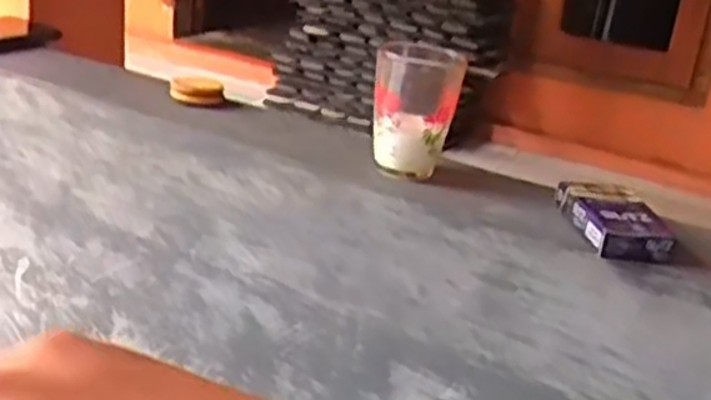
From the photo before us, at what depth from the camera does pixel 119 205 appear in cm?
76.9

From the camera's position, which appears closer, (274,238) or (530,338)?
(530,338)

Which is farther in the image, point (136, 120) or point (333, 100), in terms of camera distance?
point (333, 100)

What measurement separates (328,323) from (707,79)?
182.1cm

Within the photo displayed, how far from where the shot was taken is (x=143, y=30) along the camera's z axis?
8.959 ft

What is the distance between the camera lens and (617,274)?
22.60 inches

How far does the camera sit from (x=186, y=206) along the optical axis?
0.737 m

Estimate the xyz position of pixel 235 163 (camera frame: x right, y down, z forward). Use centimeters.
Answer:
(-9.5, -2.9, 70.1)

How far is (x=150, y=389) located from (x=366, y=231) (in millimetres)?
482

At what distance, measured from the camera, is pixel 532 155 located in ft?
7.226

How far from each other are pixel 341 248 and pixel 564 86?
1702 mm

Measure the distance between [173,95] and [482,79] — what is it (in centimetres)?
158.6

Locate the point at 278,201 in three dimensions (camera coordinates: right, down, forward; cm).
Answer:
(-6.1, 0.2, 69.1)

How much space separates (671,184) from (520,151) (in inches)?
14.60

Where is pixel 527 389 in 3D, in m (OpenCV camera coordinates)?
(0.124, 0.136, 0.626)

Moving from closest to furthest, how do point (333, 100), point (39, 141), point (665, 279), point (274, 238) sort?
1. point (665, 279)
2. point (274, 238)
3. point (39, 141)
4. point (333, 100)

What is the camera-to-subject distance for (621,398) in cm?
59.3

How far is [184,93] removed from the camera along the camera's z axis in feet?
2.510

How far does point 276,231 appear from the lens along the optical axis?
701mm

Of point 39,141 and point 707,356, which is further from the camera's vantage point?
point 39,141

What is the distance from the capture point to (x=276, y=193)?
68.8cm

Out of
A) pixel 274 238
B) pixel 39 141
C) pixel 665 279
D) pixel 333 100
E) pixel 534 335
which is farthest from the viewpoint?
pixel 333 100

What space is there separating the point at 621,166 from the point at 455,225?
1622mm
